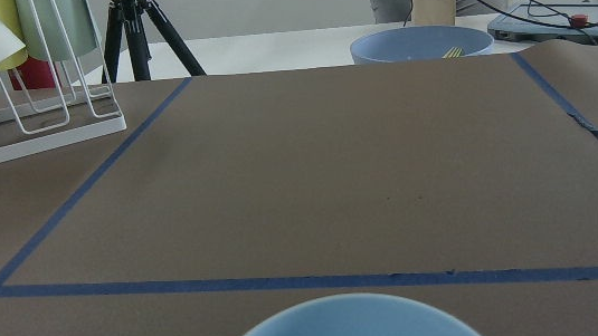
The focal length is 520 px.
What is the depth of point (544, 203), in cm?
32.9
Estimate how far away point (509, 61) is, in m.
0.592
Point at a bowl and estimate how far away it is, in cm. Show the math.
Location: (419, 42)
Edge pixels: (351, 47), (493, 38)
Span in the image = √((493 - 351)² + (47 - 38)²) = 142 px
Actual span ≈ 19.9 cm
Depth = focal length × actual span / span in the image = 520 × 19.9 / 142 = 72.9 cm
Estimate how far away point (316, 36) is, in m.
1.240
